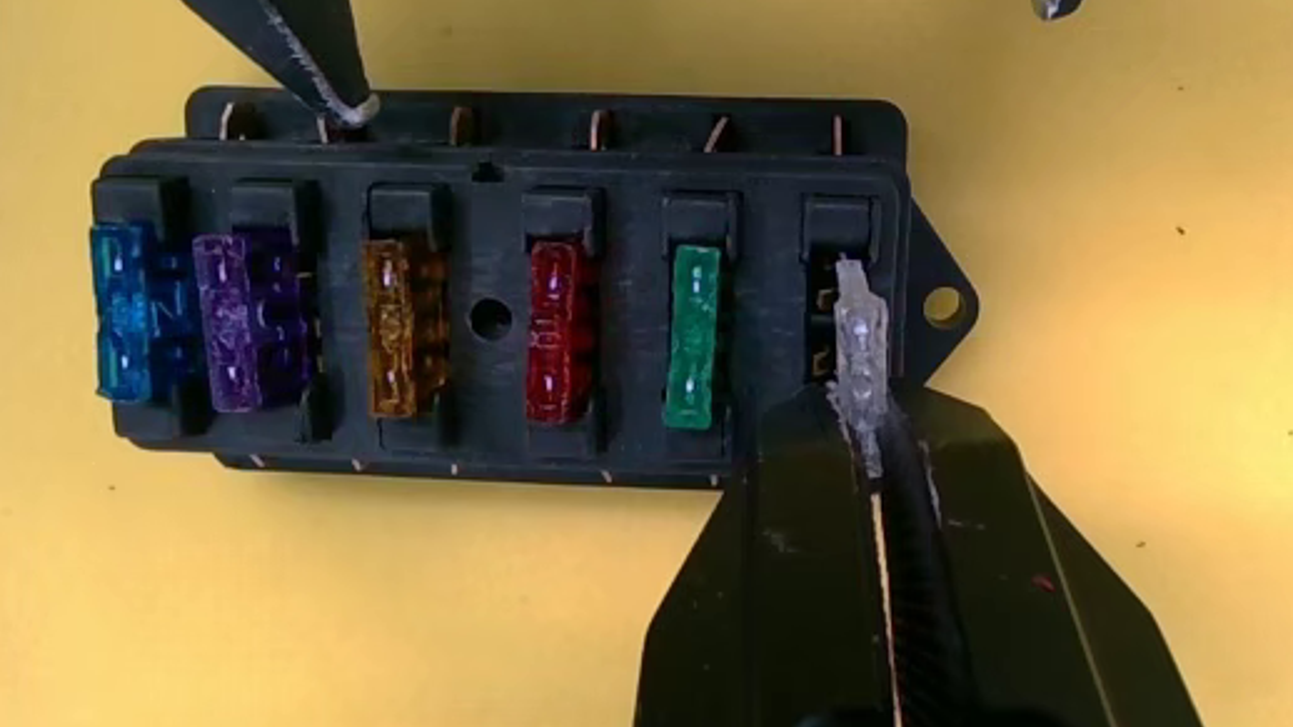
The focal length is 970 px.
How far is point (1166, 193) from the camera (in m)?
0.130
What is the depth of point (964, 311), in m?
0.130
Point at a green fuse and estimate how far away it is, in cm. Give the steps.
Pixel: (692, 341)
Edge pixels: (687, 427), (698, 245)
Apparent size = √((698 - 687)² + (427 - 245)²) = 182 px
Actual size ≈ 2.1 cm
Depth = focal length · actual size / apparent size = 970 · 2.1 / 182 = 11.2 cm
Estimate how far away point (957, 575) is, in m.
0.067
